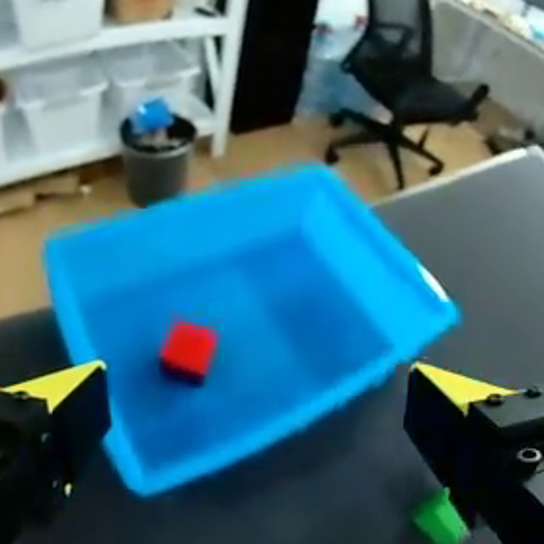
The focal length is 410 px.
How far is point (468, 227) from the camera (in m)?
0.433
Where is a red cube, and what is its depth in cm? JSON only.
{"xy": [186, 349], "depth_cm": 24.4}
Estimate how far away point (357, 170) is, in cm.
175.1
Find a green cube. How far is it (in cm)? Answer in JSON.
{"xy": [439, 521], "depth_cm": 18.4}
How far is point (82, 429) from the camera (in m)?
0.087
